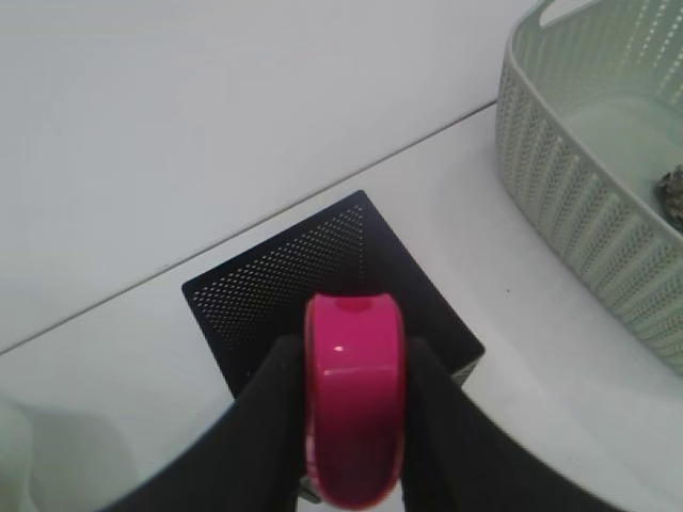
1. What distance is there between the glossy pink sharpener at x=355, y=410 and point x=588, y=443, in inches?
Approx. 7.5 inches.
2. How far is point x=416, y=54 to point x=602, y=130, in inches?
Approx. 5.2 inches.
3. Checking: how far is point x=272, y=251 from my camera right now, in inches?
Approx. 7.2 inches.
